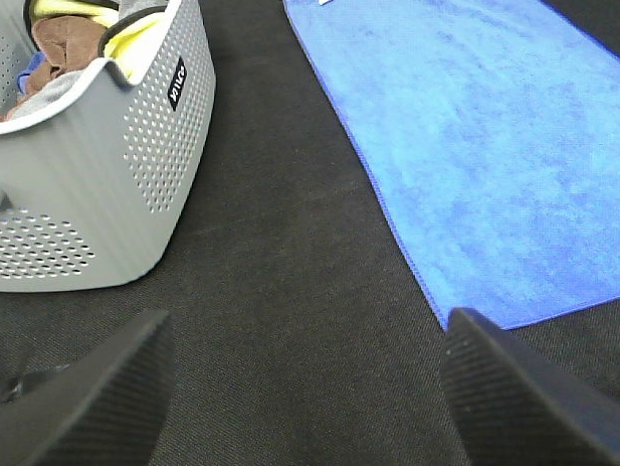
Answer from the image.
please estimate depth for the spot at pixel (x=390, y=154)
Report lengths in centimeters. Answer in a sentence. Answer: Relative to the camera, the spot at pixel (x=390, y=154) sits at a depth of 50.9 cm.
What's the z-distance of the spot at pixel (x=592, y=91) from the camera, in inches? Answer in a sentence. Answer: Along the camera's viewing axis, the spot at pixel (x=592, y=91) is 20.8 in out.
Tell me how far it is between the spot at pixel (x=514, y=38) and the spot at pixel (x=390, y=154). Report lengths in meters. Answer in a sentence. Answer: In the real scene, the spot at pixel (x=514, y=38) and the spot at pixel (x=390, y=154) are separated by 0.249 m, point to point.
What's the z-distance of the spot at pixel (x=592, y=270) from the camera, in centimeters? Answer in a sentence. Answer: The estimated depth of the spot at pixel (x=592, y=270) from the camera is 40.0 cm.
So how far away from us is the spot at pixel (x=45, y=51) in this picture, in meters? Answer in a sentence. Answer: The range from the camera to the spot at pixel (x=45, y=51) is 0.612 m.
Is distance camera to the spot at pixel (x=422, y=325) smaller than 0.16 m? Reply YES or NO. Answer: NO.
